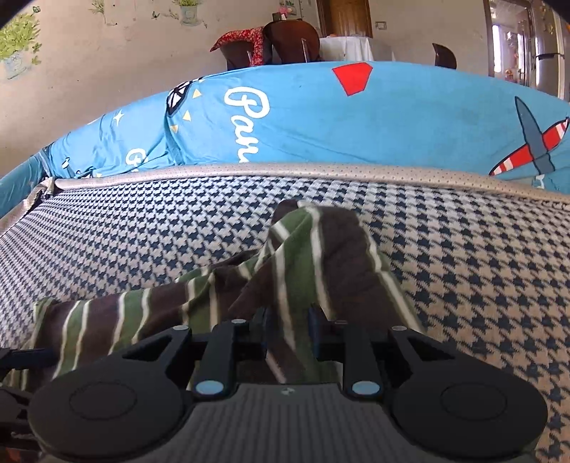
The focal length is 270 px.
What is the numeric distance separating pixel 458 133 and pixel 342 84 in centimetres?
18.1

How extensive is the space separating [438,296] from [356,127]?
0.869ft

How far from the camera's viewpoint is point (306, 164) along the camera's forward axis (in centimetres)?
37.6

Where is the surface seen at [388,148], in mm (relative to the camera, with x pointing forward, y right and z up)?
(338, 143, 140)

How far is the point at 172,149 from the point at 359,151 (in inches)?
13.30

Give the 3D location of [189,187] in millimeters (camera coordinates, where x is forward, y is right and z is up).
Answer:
(399, -156, 97)

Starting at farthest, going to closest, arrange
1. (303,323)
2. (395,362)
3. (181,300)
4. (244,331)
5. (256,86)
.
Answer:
(256,86) > (181,300) > (303,323) > (244,331) > (395,362)

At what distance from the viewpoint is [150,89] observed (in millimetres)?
1251

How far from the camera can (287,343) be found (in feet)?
0.52

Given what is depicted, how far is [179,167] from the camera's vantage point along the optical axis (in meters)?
0.45

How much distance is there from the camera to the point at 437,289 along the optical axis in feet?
0.62

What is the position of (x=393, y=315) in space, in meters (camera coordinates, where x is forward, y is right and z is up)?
(0.143, 0.062, -0.039)

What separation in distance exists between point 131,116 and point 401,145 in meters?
0.55

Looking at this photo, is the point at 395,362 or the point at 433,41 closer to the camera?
the point at 395,362

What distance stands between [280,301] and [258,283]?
0.02m

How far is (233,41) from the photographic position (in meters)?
1.22

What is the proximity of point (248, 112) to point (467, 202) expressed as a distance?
0.35 meters

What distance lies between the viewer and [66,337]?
0.19m

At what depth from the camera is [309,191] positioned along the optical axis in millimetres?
330

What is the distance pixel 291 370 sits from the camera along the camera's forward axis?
0.474 feet

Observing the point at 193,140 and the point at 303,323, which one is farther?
the point at 193,140

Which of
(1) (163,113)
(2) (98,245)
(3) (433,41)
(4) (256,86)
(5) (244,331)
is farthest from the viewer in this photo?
(3) (433,41)

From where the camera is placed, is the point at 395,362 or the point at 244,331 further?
the point at 244,331
